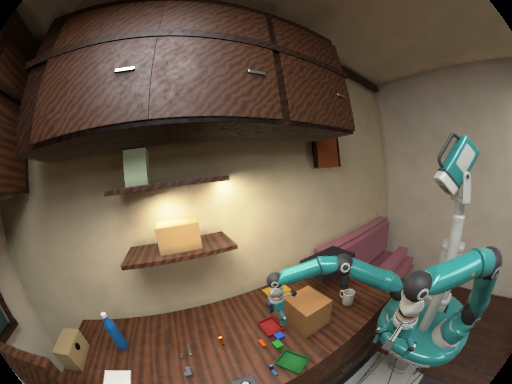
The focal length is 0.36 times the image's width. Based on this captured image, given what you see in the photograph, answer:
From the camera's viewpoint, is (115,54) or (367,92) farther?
(367,92)

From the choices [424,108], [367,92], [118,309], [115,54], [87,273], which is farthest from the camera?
[367,92]

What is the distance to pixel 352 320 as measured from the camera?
745mm

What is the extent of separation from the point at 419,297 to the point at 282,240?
3.940ft

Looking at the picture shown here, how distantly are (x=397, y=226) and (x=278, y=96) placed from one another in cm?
256.7

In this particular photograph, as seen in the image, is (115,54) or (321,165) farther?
(321,165)

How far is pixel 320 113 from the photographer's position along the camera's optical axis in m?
0.943

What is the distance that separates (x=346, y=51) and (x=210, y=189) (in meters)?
1.918

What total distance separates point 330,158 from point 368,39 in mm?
1306

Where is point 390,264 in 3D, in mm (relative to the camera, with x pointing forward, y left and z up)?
(1534, -1503, -810)

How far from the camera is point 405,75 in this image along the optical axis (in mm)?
1519

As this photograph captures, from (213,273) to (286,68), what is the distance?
136.4cm

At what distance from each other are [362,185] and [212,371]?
7.196ft

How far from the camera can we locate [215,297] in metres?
1.166

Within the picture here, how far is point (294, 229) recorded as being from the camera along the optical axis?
1.448 metres

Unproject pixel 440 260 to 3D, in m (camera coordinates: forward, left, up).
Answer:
(0.493, -0.866, -0.321)

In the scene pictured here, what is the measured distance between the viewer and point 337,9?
0.775 m

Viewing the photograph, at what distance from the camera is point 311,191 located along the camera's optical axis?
151.2 centimetres

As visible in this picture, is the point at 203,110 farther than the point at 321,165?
No

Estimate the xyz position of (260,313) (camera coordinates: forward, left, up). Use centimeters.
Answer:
(95.5, -2.8, -75.2)

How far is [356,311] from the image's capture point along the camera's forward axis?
31.74 inches

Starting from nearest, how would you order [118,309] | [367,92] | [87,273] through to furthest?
[87,273]
[118,309]
[367,92]

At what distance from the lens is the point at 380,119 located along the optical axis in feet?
6.973
